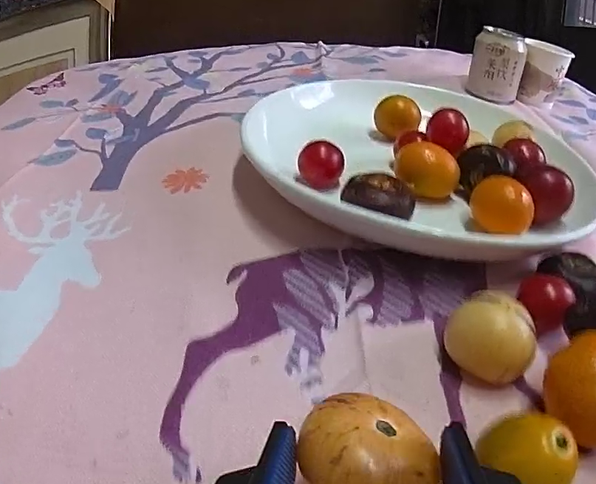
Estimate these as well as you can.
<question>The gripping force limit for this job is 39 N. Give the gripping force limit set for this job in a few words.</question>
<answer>39 N</answer>
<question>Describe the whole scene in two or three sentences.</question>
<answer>A table is covered with a pink cloth printed with deer and trees. A white dish holds small red, orange and dark round items, and more produce lies on the cloth beside it. A can and a cup stand at the back, and a gripper's dark fingertips are at the bottom edge around a yellowish fruit.</answer>
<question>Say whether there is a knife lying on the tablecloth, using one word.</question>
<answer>No</answer>
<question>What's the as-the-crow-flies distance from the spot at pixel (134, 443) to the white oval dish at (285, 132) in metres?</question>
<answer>0.244 metres</answer>
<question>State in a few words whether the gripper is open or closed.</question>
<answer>Partly open, around a fruit</answer>
